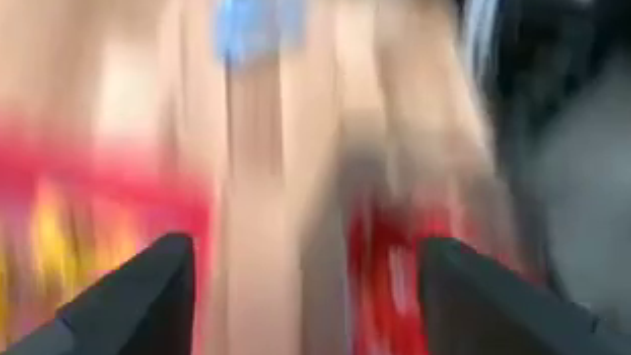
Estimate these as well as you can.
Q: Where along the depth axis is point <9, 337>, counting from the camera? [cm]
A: About 28.4 centimeters.
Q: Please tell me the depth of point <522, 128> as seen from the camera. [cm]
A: About 80.3 centimeters.
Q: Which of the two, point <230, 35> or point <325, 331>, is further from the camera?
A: Point <230, 35>.
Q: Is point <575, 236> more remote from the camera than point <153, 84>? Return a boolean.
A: True
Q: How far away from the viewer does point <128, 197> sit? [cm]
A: About 33.8 centimeters.
